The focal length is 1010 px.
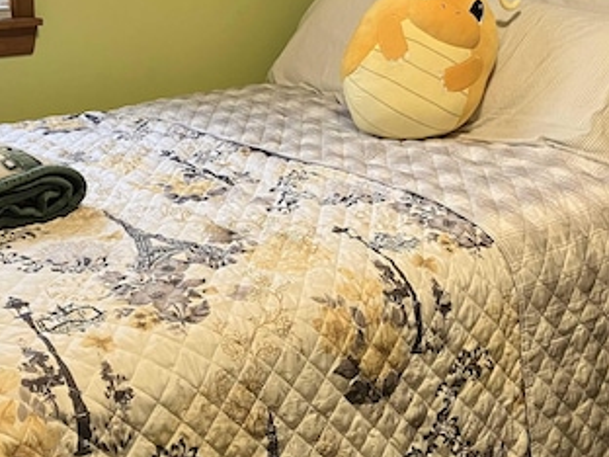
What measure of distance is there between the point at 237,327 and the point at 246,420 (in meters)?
0.13

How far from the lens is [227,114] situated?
252 cm

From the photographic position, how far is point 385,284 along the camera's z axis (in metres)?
1.57

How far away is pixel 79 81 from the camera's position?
273 cm

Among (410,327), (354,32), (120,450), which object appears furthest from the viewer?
(354,32)

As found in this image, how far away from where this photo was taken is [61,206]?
1.73 metres

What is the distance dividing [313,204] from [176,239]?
0.29 meters

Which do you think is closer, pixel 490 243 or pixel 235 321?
pixel 235 321

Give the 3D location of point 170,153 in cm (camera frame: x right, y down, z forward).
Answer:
(-29, -16, 215)

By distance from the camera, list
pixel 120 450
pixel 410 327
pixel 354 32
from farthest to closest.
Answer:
pixel 354 32
pixel 410 327
pixel 120 450

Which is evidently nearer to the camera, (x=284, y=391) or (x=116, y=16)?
(x=284, y=391)

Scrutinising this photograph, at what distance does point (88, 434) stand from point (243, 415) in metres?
0.24

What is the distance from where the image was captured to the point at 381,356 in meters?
1.53

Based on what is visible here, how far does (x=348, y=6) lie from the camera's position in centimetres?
279

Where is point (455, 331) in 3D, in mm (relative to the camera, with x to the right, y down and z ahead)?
(240, 164, 1638)

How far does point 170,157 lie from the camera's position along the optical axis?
212 centimetres

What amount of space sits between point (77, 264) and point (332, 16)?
59.2 inches

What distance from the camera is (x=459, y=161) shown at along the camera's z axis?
2.11 metres

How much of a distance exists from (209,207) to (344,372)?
1.52 feet

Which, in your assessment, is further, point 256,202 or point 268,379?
point 256,202

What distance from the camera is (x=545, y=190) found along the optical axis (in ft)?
6.34

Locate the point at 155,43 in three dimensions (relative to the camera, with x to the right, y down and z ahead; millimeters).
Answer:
(-426, -526, 2845)

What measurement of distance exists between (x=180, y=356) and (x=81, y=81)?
1.58 m
